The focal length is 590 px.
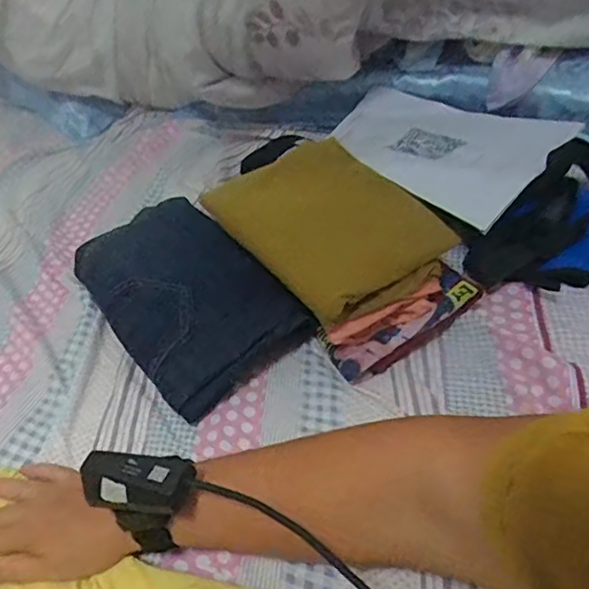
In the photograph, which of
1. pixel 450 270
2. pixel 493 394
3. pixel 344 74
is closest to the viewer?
pixel 493 394

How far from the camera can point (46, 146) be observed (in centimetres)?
90.4

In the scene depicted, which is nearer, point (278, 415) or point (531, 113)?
point (278, 415)

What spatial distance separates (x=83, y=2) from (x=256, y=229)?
499 mm

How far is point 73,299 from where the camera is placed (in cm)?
65.1

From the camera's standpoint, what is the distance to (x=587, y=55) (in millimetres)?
605

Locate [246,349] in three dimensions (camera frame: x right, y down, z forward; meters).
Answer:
(-0.043, 0.049, 0.518)

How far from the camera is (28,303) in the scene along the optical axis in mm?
664

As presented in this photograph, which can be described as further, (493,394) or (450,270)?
(450,270)

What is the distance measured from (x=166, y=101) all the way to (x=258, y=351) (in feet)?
1.724

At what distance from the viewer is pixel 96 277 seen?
621 mm

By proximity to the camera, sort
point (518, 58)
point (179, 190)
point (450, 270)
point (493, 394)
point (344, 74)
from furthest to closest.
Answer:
1. point (179, 190)
2. point (344, 74)
3. point (518, 58)
4. point (450, 270)
5. point (493, 394)

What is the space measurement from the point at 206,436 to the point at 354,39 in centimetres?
47.3

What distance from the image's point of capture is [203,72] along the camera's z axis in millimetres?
707

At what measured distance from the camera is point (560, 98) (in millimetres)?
619

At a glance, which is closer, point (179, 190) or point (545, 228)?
point (545, 228)

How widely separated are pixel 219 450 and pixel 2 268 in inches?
15.78

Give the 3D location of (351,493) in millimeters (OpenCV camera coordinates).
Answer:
(33, 117, 345)

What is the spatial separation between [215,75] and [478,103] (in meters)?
0.317

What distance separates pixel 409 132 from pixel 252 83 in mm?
211

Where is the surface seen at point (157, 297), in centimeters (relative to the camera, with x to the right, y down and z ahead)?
(-13.3, 0.3, 56.7)

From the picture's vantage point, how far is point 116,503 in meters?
0.373

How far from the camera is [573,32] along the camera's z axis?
566 millimetres
